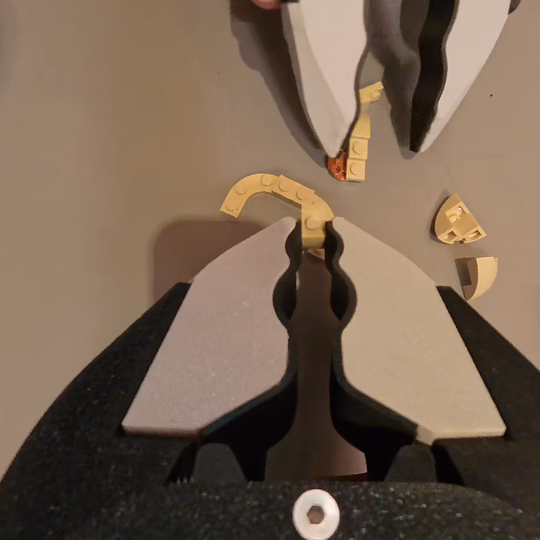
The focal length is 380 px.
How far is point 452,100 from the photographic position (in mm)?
135

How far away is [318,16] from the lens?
4.45 inches

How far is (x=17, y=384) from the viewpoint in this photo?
0.15 m

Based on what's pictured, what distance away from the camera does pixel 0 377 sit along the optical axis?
15.5 centimetres

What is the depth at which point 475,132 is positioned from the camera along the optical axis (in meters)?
0.17

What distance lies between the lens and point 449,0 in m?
0.12

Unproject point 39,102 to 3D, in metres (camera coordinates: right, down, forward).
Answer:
(-0.093, -0.071, 0.171)

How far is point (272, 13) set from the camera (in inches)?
6.98

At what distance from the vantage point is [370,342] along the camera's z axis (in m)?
0.08

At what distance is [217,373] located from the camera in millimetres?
76
